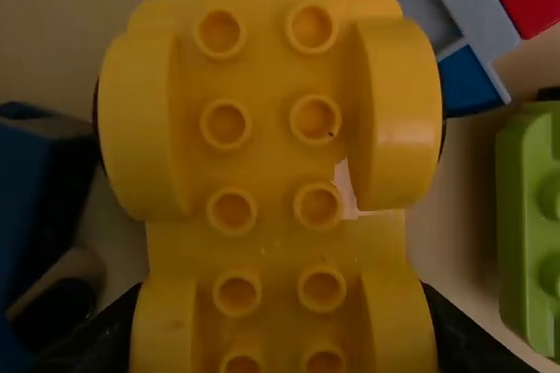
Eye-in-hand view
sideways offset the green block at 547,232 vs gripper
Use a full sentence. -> Lining my fingers up with the green block at 547,232 takes a sideways move of 2.1 inches right.
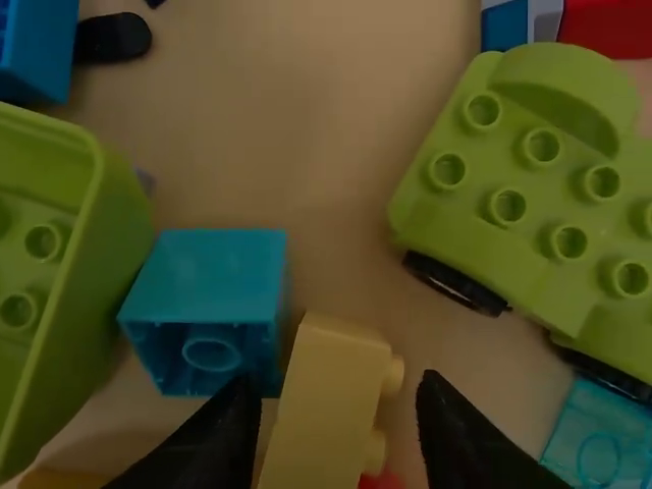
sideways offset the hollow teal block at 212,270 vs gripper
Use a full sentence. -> Lining my fingers up with the hollow teal block at 212,270 takes a sideways move of 1.1 inches left.
